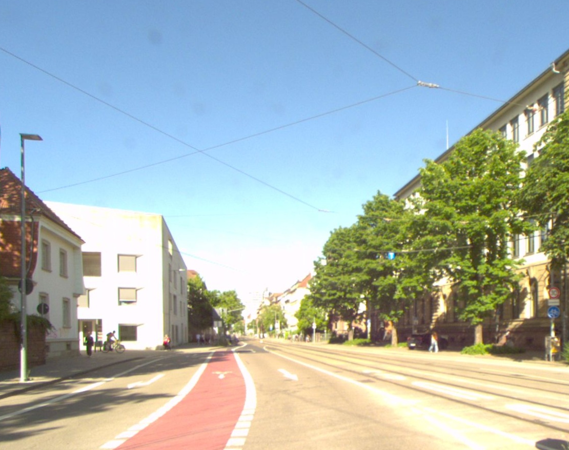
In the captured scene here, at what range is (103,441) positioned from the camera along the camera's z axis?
7.78m

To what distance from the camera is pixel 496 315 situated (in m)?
30.5

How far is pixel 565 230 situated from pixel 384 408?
11987 mm

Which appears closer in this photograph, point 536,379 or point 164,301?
point 536,379

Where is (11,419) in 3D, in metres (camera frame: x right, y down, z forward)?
(-5.97, 4.31, 10.59)

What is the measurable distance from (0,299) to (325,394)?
14.7m

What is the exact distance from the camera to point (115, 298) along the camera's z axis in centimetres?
4876

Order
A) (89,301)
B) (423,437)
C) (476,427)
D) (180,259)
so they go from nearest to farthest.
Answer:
(423,437) < (476,427) < (89,301) < (180,259)

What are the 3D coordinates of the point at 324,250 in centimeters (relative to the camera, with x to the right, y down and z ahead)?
(548, 330, 6138)

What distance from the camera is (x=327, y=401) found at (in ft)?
35.8

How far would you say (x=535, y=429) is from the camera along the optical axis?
6.69m

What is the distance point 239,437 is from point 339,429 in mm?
1729

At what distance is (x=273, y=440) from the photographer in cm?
704

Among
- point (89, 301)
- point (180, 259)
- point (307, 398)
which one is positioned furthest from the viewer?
point (180, 259)

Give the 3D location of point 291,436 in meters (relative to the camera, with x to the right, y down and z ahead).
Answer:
(0.11, 3.47, 7.31)

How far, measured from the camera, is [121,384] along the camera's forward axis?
17.1 meters

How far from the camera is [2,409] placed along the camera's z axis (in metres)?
12.3

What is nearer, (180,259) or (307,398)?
(307,398)

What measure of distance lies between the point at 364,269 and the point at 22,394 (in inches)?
1370

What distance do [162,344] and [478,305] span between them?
32388 mm

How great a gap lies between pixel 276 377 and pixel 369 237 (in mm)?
28579

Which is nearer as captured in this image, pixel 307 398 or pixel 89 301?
pixel 307 398

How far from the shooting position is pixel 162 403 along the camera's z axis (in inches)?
471
